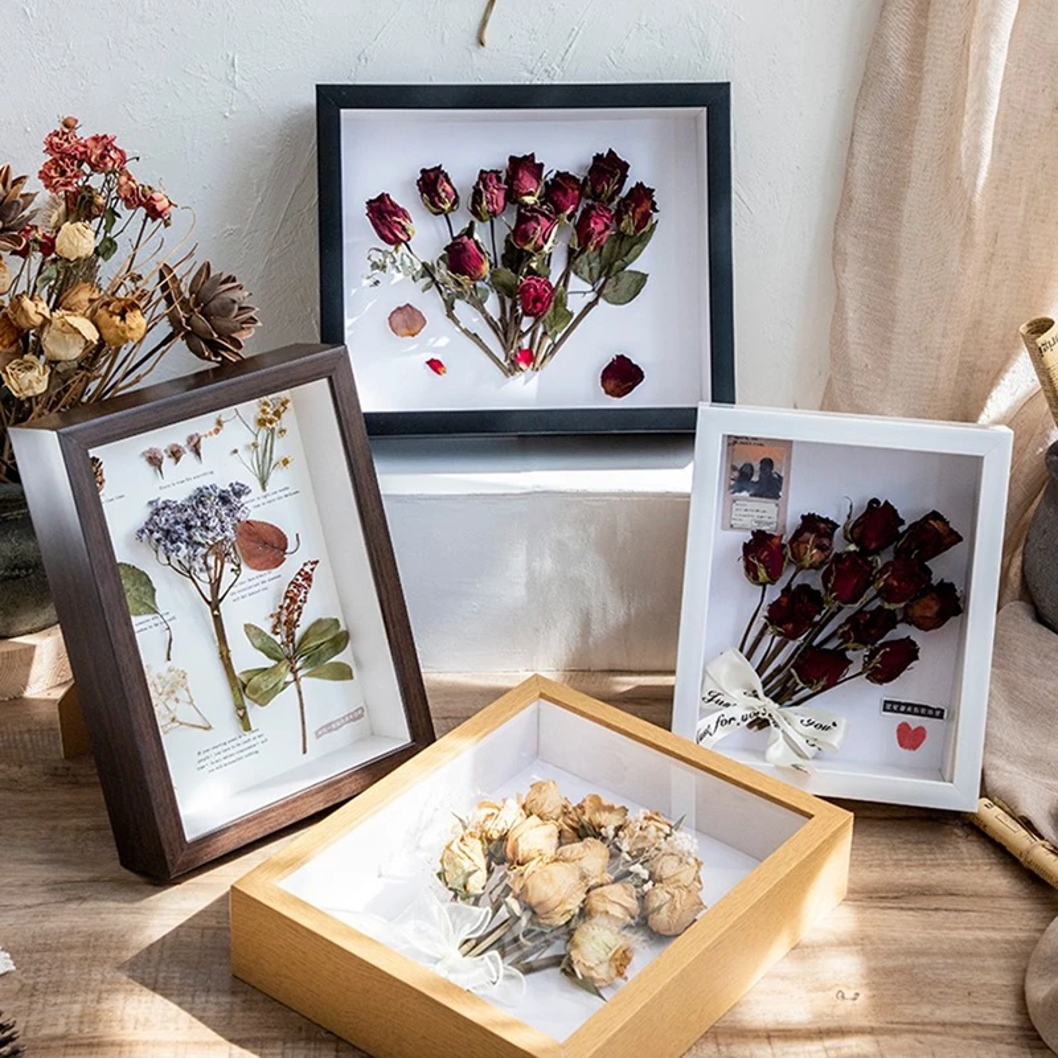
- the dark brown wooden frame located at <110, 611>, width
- About 0.7 ft.
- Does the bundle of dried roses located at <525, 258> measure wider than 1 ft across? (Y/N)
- N.
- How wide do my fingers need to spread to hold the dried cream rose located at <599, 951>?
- About 0.1 ft.
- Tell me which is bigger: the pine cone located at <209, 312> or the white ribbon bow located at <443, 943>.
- The white ribbon bow.
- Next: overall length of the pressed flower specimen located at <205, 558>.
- About 0.5 ft.
